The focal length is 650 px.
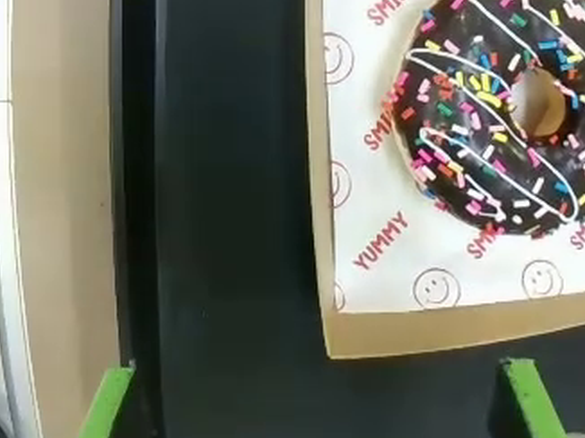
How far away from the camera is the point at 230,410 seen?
0.261 metres

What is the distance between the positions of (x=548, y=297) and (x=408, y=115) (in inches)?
3.96

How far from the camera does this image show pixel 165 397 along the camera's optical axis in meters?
0.256

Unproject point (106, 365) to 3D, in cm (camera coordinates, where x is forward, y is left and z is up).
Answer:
(24.9, 7.4, -5.9)

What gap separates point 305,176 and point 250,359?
7.7 cm

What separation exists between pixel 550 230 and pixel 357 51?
0.094 meters

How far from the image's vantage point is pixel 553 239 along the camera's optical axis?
0.244 meters

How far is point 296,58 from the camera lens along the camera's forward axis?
230mm

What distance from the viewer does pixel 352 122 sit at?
230mm

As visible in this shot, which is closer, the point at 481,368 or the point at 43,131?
the point at 43,131

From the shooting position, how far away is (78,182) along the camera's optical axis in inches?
9.11

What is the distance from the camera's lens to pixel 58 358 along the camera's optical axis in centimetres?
24.7

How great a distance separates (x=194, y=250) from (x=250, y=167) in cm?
3.8

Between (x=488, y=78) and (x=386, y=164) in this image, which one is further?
(x=386, y=164)

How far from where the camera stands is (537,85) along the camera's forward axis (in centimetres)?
21.2

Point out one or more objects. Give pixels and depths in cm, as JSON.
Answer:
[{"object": "sprinkled chocolate donut", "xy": [524, 97], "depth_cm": 21.4}, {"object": "black tray", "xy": [214, 126], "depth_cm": 23.3}]

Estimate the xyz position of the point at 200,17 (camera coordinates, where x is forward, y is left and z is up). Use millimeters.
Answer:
(223, 33, 72)

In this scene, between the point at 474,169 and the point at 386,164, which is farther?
the point at 386,164
